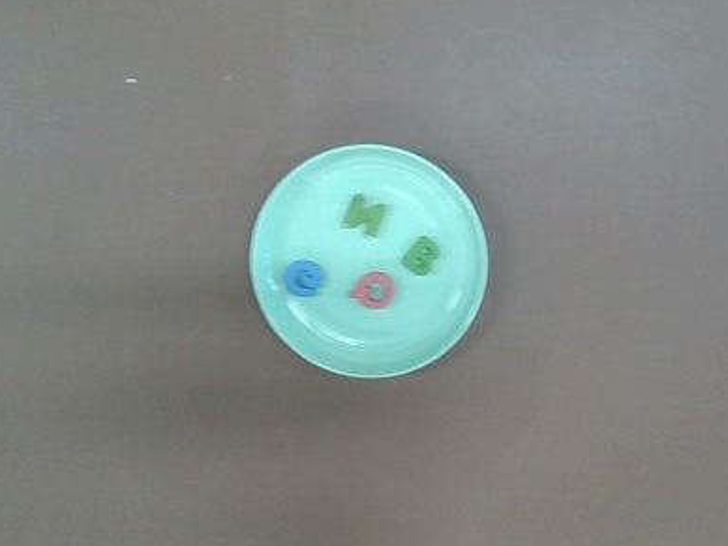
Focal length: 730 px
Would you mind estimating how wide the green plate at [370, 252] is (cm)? approximately 20.1 cm
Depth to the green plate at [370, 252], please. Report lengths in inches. approximately 24.9 in
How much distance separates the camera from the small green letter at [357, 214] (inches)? approximately 24.7 in
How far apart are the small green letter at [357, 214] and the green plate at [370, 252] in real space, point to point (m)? approximately 0.034 m
